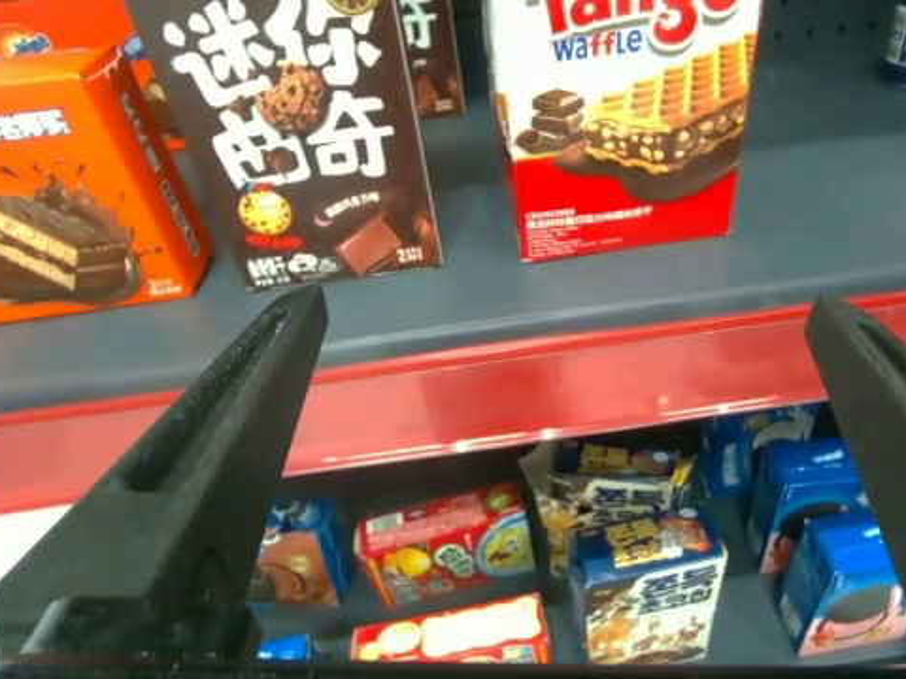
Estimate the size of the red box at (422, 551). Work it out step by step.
Physical span ≈ 15.1 cm
Endpoints: (365, 567), (527, 523)
Span in the image = √((527 - 365)² + (567 - 523)²) = 168 px
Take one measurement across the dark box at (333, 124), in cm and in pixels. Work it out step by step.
Physical span ≈ 8.8 cm
Endpoints: (190, 149), (415, 110)
Span in the image = √((415 - 190)² + (149 - 110)²) = 228 px
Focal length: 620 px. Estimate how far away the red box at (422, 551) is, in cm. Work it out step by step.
Depth = focal length × physical span / span in the image = 620 × 15.1 / 168 = 55.7 cm
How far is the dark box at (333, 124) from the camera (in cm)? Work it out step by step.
Depth = focal length × physical span / span in the image = 620 × 8.8 / 228 = 23.9 cm
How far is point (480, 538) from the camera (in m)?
0.56
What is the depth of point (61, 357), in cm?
26.5
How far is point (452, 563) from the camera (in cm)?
57.5
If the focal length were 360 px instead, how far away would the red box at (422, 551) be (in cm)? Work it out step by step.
Depth = focal length × physical span / span in the image = 360 × 15.1 / 168 = 32.4 cm
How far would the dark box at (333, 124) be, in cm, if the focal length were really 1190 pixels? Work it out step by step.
Depth = focal length × physical span / span in the image = 1190 × 8.8 / 228 = 45.9 cm
